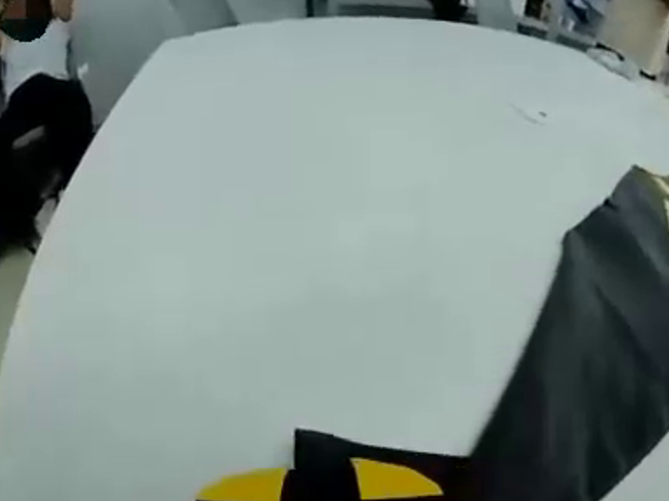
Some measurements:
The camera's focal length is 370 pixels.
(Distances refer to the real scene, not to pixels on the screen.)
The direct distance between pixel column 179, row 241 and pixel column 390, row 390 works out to 14.3 cm.
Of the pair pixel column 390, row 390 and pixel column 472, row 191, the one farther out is pixel column 472, row 191.
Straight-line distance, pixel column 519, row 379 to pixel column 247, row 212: 17.5 cm.
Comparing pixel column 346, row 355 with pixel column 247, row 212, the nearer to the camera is pixel column 346, row 355.
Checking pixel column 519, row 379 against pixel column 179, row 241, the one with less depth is pixel column 519, row 379.
